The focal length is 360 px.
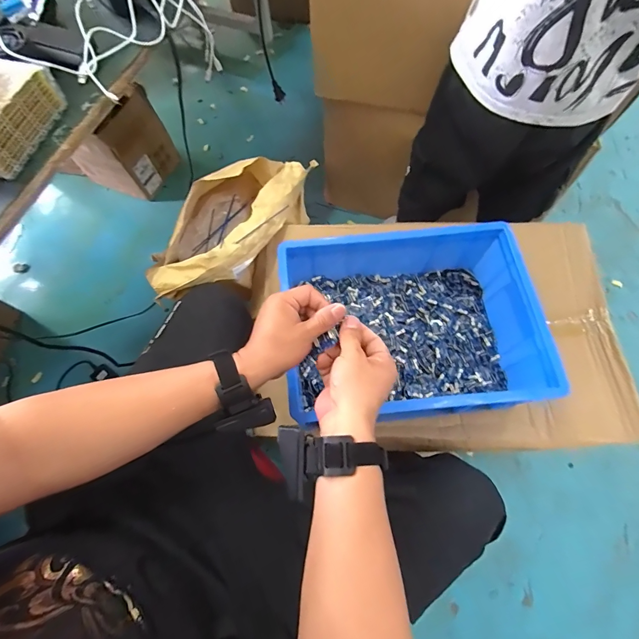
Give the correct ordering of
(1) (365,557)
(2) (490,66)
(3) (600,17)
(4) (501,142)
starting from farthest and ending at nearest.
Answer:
(4) (501,142)
(2) (490,66)
(3) (600,17)
(1) (365,557)

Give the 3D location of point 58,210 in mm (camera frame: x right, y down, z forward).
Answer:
(-977, -407, 1347)

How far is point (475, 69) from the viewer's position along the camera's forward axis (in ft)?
1.911

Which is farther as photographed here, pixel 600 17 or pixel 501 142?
pixel 501 142

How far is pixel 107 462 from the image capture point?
0.362 m

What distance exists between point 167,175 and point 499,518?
1461 mm

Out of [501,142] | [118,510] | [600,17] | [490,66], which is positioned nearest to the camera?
[118,510]

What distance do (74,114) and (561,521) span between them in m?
1.312

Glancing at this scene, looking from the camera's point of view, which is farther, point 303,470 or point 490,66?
point 490,66

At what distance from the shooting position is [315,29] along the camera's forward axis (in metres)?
0.821

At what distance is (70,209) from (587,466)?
1.860 m

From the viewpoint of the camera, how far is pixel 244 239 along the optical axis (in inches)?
26.18

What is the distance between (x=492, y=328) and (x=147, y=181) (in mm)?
1202

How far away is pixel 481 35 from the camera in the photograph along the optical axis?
55.5 centimetres

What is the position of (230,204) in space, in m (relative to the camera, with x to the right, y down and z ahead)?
(-0.188, -0.242, 0.759)

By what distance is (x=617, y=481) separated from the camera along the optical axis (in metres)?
0.910

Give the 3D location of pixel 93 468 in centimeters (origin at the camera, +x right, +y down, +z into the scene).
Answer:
(-22.3, 14.6, 35.5)

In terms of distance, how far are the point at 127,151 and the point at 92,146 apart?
0.355 feet

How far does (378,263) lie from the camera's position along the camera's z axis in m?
0.677

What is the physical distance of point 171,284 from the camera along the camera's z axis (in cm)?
64.0

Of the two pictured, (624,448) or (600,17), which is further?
(624,448)

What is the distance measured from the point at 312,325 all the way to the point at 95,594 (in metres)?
0.298

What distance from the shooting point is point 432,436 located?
2.025 ft
